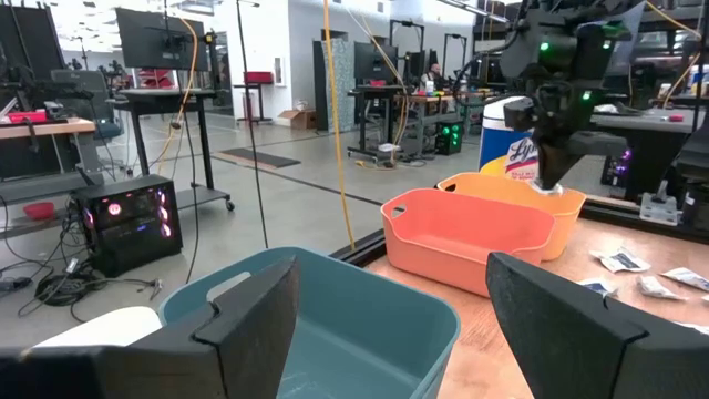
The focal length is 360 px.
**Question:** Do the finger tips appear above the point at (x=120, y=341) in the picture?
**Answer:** Yes.

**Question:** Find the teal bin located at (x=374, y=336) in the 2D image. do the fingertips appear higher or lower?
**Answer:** Higher.

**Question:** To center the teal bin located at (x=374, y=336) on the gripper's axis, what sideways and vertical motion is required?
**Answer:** Right by 0.5 cm and down by 16.6 cm.

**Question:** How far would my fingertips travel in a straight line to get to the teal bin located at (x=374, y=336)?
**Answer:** Approximately 23.3 cm.

